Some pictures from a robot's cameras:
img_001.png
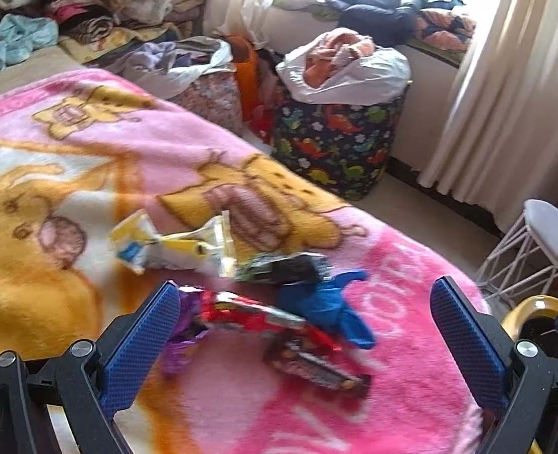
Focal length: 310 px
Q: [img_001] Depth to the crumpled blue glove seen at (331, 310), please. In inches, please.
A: 9.1 inches
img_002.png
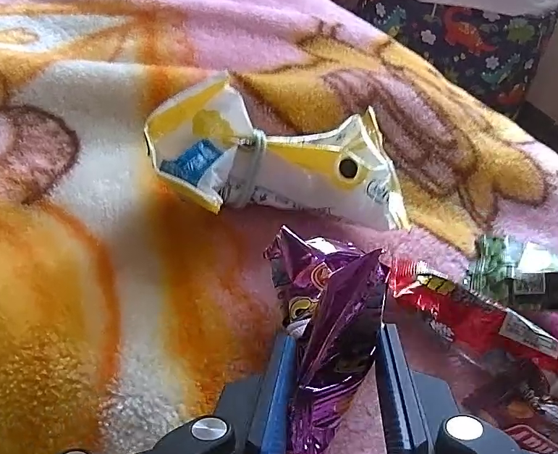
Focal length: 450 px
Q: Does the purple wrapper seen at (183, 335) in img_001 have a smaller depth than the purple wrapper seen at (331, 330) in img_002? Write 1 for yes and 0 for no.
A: 0
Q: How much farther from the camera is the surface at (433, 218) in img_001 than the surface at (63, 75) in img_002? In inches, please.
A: 42.5 inches
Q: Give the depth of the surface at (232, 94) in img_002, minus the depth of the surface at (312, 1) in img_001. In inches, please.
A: -43.8 inches
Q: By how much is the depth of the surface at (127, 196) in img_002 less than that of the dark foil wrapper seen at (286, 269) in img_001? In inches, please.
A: 3.0 inches
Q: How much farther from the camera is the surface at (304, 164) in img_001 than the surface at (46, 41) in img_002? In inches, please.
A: 38.7 inches
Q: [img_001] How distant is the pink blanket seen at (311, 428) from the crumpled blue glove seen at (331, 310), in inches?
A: 3.7 inches
